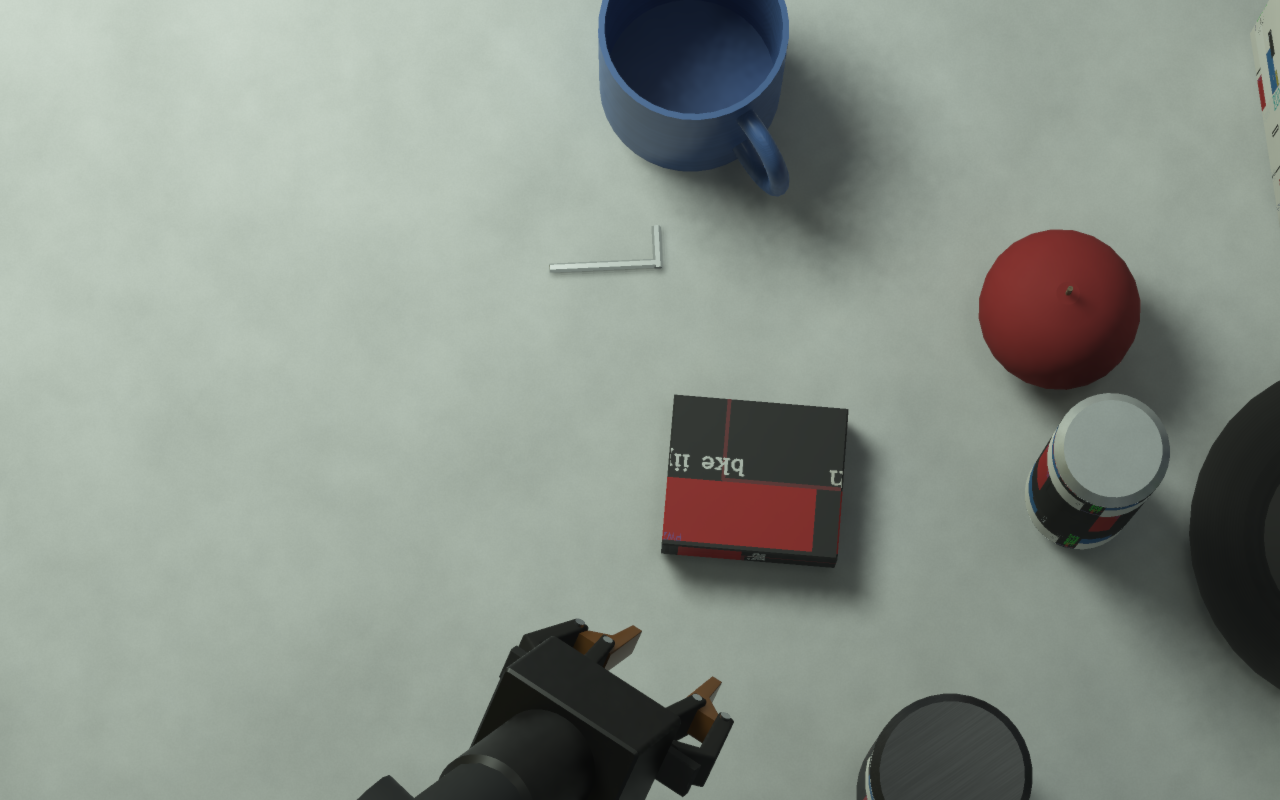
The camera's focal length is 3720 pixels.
Operator: How much distance separates the camera from the mug at pixel (696, 78)?
A: 0.50 m
B: 0.97 m
C: 1.86 m
Robot: C
Operator: camera to the box at pixel (755, 481) distance pls
A: 1.79 m
B: 0.92 m
Robot: A
Operator: Give me the range from the camera to the hex key at pixel (617, 263).
A: 3.94 m
B: 18.12 m
C: 1.84 m
D: 8.45 m
Robot: C
Operator: camera to the can at pixel (1097, 470) distance pls
A: 1.69 m
B: 3.08 m
C: 0.93 m
D: 0.51 m
Robot: A
Operator: Determine the distance from the box at pixel (755, 481) to the hex key at pixel (617, 263).
A: 0.08 m
B: 0.13 m
Robot: B
